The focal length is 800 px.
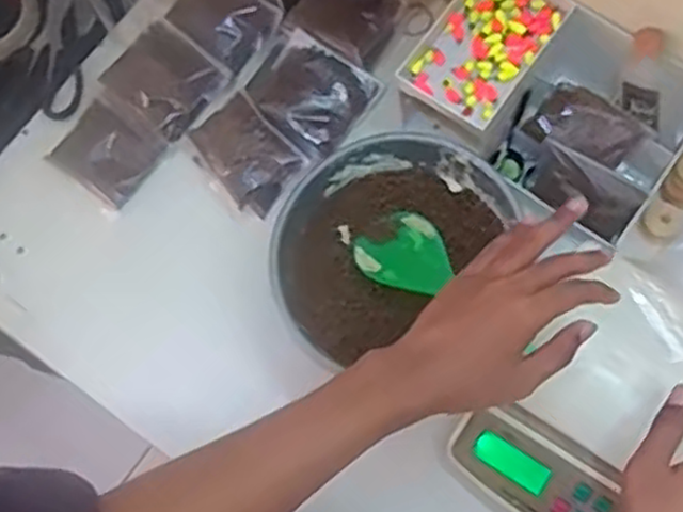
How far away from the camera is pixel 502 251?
506mm

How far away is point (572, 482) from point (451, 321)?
0.733 ft

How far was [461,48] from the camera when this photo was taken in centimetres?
67.3

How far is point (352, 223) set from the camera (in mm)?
673

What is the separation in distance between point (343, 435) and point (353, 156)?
267mm

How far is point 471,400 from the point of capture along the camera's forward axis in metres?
0.47

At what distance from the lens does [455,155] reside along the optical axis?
0.63 m

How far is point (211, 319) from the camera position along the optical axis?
0.74 metres

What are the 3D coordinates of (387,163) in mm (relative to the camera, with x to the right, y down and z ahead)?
(40, -77, 667)

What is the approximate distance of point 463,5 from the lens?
2.230 feet

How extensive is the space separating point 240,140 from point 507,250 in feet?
1.01

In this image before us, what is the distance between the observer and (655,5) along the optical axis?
0.60 metres

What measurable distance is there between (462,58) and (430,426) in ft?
1.01

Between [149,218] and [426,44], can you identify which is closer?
[426,44]

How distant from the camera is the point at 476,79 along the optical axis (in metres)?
0.66

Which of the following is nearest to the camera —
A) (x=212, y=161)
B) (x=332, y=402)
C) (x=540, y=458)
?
(x=332, y=402)

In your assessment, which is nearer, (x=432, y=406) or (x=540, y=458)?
(x=432, y=406)

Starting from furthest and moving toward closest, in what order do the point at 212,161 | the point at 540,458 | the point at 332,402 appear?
the point at 212,161
the point at 540,458
the point at 332,402

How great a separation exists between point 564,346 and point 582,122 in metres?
0.24

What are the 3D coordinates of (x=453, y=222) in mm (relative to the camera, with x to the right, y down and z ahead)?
(96, -29, 673)

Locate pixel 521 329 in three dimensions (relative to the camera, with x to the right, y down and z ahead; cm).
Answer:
(10.9, 4.4, 47.5)

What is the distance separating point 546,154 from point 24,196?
0.48m

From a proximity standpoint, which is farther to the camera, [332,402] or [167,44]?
[167,44]
